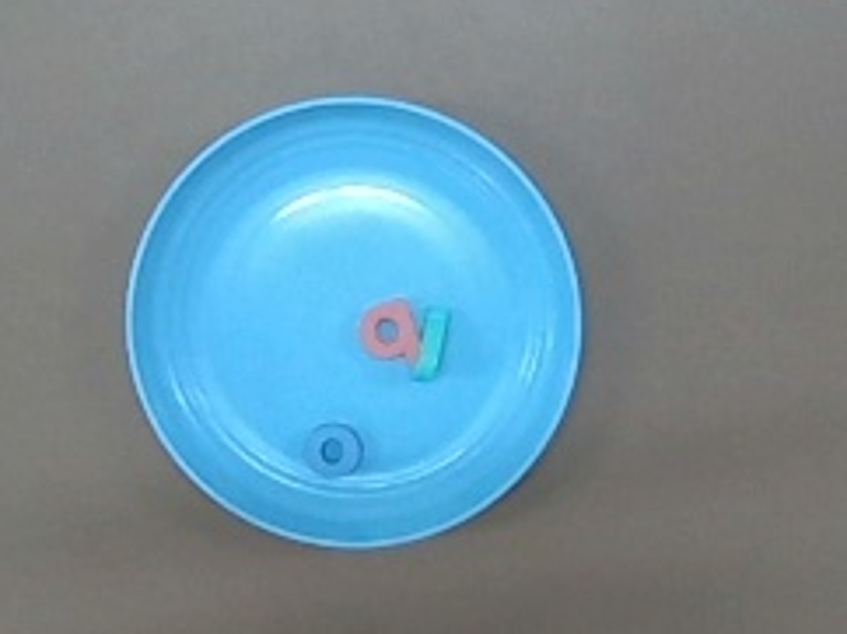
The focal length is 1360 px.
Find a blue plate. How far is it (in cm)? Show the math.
Location: (351, 281)
Endpoints: (127, 324), (579, 324)
Size in the image = 579 - 127 = 452 px
Real size ≈ 19.7 cm
Depth = focal length * real size / size in the image = 1360 * 19.7 / 452 = 59.3 cm
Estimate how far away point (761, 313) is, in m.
0.613
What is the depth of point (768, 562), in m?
0.631
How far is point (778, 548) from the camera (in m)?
0.630
